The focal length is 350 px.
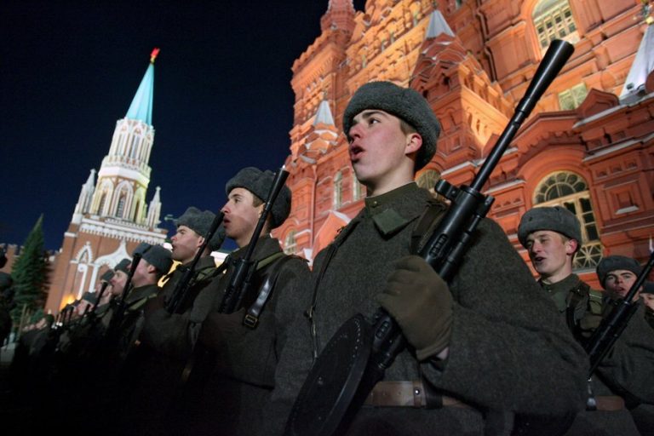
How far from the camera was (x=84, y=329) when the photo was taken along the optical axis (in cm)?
800

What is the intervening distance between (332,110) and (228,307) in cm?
2288

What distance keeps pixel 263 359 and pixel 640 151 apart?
31.1 feet

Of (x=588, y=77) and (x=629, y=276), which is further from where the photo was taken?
(x=588, y=77)

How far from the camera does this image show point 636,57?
30.0 ft

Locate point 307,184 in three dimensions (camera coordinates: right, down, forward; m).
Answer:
(-0.95, -1.67, 17.58)

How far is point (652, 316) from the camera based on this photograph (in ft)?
13.5

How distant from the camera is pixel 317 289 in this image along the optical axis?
1.75 meters

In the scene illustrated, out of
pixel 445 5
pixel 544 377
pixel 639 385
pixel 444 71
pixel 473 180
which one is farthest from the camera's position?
pixel 445 5

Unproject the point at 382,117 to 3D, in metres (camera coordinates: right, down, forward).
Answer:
(0.30, -0.54, 1.90)

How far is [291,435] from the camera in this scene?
1.20 metres

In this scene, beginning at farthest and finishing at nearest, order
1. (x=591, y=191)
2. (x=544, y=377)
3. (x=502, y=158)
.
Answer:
(x=502, y=158) > (x=591, y=191) > (x=544, y=377)

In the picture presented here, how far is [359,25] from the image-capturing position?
23344 millimetres

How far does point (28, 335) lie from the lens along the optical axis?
12.2 m

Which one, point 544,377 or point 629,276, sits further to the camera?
point 629,276

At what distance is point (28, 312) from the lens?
119ft

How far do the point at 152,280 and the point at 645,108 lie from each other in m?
10.8

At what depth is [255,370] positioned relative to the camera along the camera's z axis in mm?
2307

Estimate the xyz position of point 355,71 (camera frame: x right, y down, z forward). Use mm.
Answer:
(1811, -9271, 22438)

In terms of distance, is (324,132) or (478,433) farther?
(324,132)

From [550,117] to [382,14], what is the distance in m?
15.5

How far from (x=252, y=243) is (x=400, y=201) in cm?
135

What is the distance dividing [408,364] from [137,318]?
178 inches
